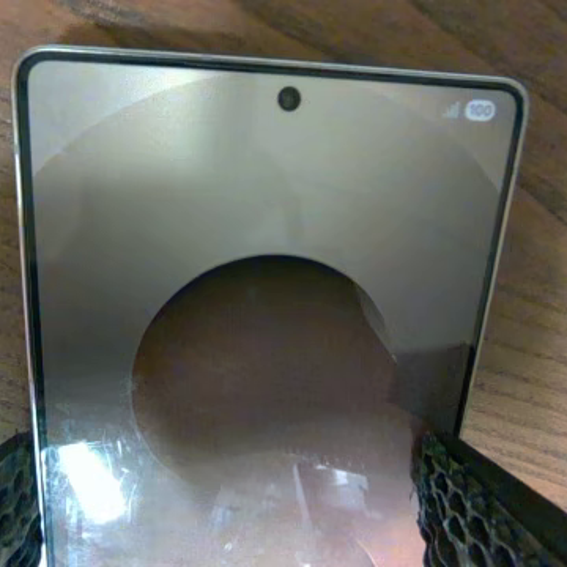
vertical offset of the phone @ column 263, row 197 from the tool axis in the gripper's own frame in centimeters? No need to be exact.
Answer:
up by 5 cm
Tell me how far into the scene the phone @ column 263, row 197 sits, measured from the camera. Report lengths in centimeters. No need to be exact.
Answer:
9 cm
